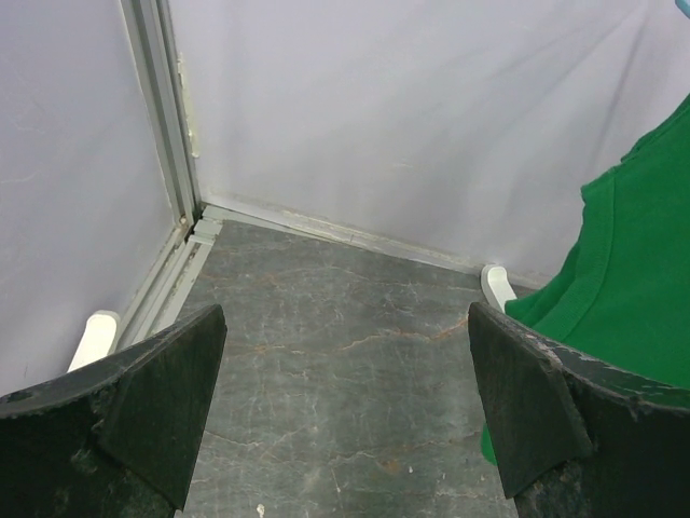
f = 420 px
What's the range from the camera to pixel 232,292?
50.5 cm from the camera.
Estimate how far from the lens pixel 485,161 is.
The camera is 45.6 cm from pixel 485,161.
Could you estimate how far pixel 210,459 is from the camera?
Its depth is about 38.9 cm.
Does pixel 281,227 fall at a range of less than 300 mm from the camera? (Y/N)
N
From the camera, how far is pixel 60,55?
Roughly 33.2 cm.
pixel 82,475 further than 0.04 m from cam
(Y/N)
Y
